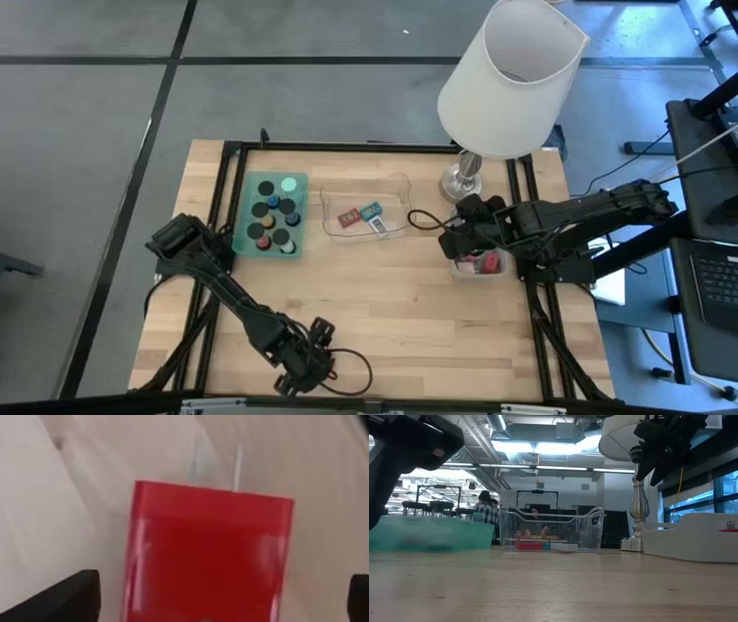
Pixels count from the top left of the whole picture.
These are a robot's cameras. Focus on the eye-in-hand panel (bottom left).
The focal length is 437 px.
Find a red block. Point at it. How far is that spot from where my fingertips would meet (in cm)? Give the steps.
Where the fingertips would meet: at (222, 591), depth ≈ 11.0 cm
Red block: at (202, 587), depth ≈ 12.0 cm
Ahead = object depth - fingertip depth = 12.0 - 11.0 = 1.0 cm
Right of the fingertips ≈ -0.4 cm
Down from the fingertips ≈ 0.1 cm
Straight-line distance = sqrt(ahead^2 + right^2 + down^2) = sqrt(1.0^2 + (-0.4)^2 + 0.1^2) = 1.1 cm
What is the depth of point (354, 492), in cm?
15.0
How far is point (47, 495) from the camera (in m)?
0.149
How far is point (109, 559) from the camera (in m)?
0.148
